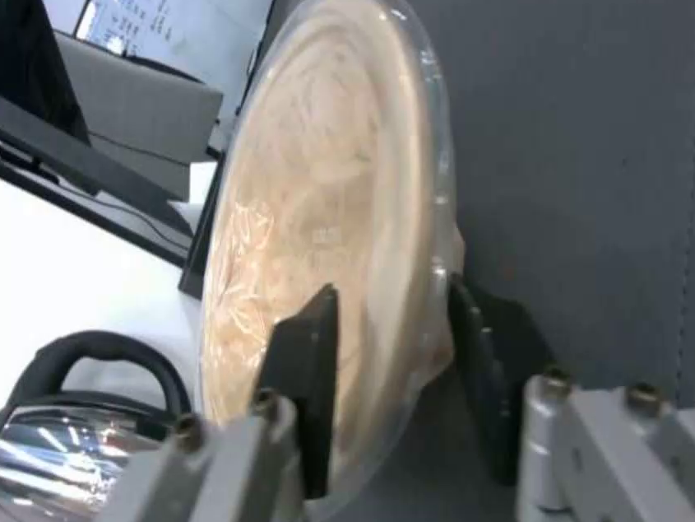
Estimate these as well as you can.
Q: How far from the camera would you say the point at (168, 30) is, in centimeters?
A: 249.4 cm.
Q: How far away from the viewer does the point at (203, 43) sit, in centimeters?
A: 259.6 cm.
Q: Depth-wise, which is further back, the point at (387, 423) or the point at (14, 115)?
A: The point at (14, 115).
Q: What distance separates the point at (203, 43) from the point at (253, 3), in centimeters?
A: 43.0 cm.
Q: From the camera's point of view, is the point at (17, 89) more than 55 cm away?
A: Yes.
